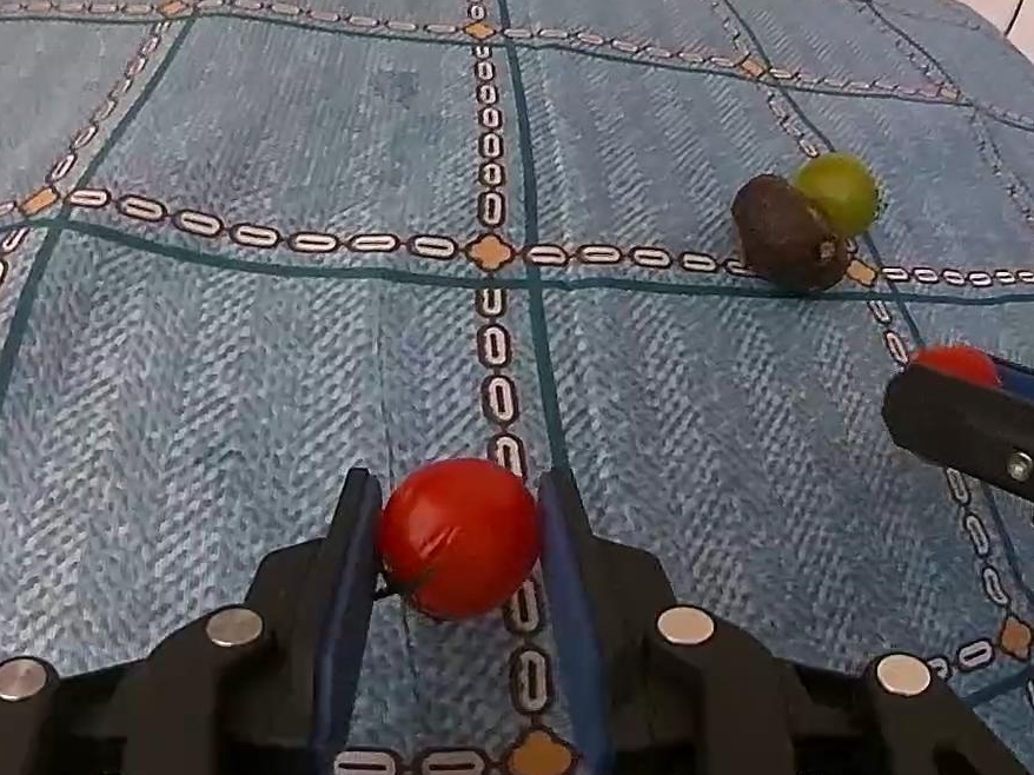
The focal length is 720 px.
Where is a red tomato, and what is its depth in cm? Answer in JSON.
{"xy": [456, 523], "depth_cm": 10.6}
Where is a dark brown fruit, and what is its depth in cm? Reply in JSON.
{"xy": [790, 246], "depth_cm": 18.7}
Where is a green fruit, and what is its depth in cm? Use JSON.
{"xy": [835, 183], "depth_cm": 21.0}
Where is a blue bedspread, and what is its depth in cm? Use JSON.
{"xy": [143, 204], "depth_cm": 18.5}
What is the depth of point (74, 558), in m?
0.120
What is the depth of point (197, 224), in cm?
18.4
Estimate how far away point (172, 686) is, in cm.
6.4
